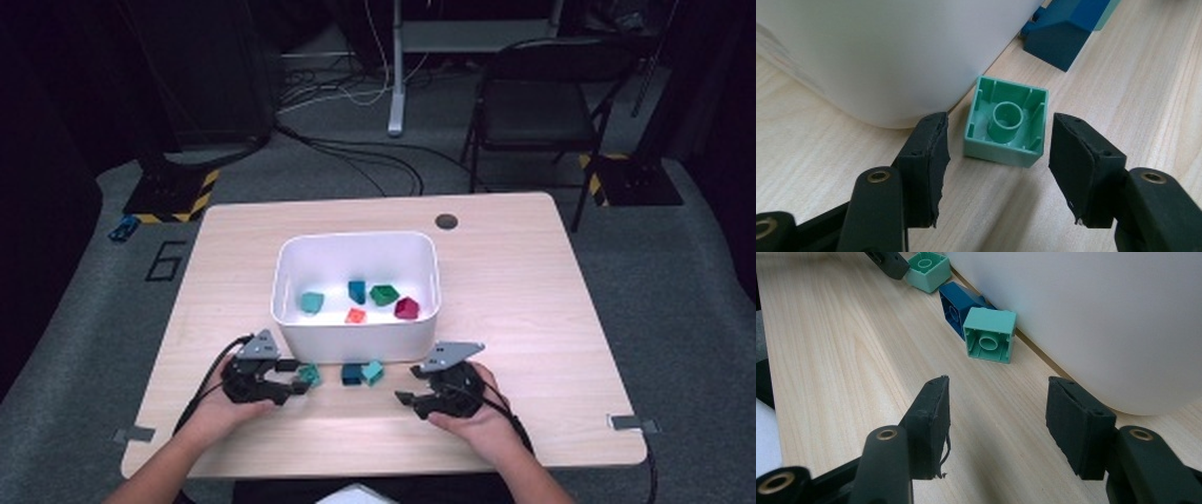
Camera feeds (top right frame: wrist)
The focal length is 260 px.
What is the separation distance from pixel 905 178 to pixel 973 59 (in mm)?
55

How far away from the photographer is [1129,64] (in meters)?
0.154

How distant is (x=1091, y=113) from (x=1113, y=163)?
7.6 centimetres

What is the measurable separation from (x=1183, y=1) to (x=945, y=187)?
0.698ft

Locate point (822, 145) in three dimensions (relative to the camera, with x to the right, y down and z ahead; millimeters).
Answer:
(-72, 9, 118)

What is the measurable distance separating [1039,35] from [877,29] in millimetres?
99

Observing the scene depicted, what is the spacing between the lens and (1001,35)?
116 millimetres

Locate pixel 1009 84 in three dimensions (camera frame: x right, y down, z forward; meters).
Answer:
(0.012, -0.017, 0.101)

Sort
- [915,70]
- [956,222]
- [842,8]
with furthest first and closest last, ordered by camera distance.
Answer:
[956,222]
[915,70]
[842,8]

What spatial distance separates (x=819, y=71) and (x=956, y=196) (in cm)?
7.1

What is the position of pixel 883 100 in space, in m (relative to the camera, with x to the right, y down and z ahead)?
(-0.032, -0.009, 0.087)

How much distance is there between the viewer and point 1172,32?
0.168 metres

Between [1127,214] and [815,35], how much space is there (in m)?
0.089

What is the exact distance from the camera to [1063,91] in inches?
5.55

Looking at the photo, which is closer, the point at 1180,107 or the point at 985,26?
the point at 985,26

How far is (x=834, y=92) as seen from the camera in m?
0.089

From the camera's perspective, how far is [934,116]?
0.305ft

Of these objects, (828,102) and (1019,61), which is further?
(1019,61)

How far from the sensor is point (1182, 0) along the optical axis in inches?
7.23

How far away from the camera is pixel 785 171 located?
11.1cm

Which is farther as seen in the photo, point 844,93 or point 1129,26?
point 1129,26

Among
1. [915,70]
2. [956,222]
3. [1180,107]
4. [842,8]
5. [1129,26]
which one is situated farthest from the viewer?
[1129,26]

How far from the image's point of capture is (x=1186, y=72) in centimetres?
15.4
